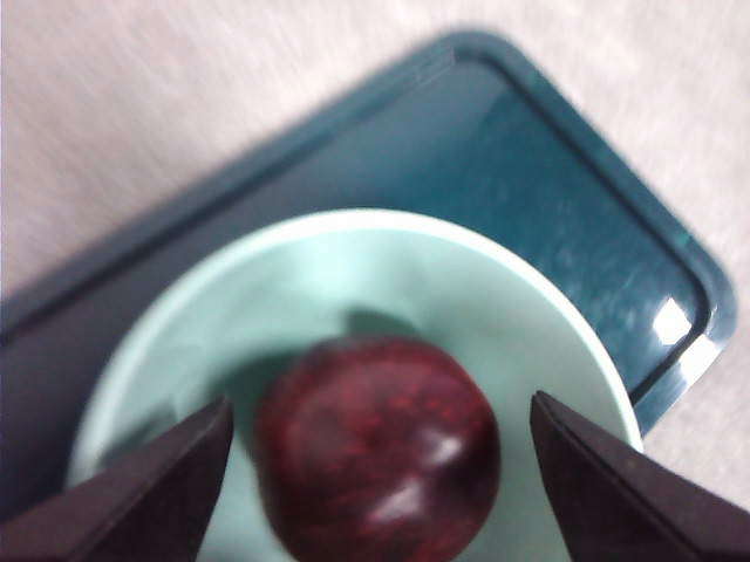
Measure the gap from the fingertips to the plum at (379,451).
12mm
